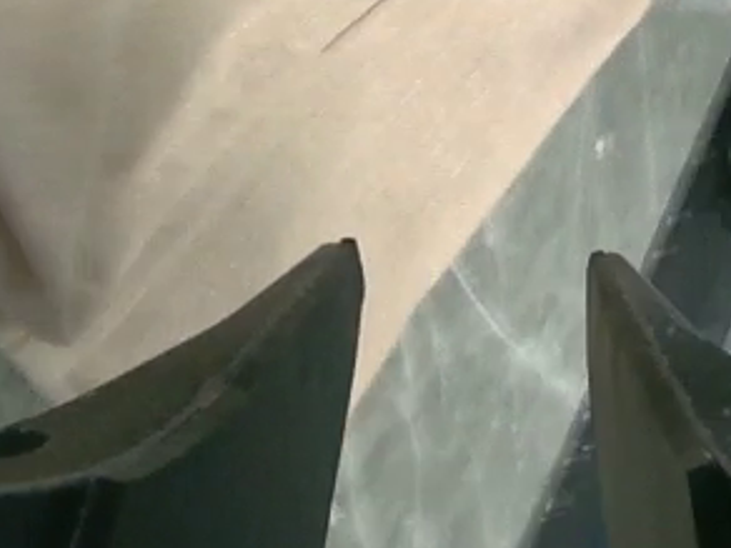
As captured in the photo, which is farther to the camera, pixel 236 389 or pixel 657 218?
pixel 657 218

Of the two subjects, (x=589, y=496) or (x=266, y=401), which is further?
(x=589, y=496)

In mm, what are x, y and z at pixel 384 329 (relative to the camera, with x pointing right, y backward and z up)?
(5, -254, -14)

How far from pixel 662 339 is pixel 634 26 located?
299mm

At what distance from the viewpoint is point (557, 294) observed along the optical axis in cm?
35.1

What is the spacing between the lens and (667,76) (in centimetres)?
40.1

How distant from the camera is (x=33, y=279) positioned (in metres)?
0.19

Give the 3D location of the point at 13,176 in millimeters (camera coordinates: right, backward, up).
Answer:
(-59, -175, 17)

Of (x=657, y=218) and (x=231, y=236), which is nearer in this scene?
(x=231, y=236)

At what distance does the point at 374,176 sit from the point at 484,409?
10.3 cm

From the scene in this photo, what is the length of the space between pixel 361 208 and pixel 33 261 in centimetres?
9.1

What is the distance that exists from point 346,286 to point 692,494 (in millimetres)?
84

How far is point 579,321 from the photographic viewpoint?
0.37 metres

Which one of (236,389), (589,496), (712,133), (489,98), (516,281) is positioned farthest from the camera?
(712,133)

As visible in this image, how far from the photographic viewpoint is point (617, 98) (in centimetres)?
36.7

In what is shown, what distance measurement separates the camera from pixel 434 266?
26.8 cm

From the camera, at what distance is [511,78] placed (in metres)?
0.29

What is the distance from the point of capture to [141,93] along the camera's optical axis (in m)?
0.19

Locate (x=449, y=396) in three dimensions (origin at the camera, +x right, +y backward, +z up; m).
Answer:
(0.026, -0.307, -0.037)

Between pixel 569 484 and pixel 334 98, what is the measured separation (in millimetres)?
199

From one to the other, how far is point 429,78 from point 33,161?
0.410ft

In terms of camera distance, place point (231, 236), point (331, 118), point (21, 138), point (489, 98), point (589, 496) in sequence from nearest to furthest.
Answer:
point (21, 138), point (231, 236), point (331, 118), point (489, 98), point (589, 496)

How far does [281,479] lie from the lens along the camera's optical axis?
11.1cm
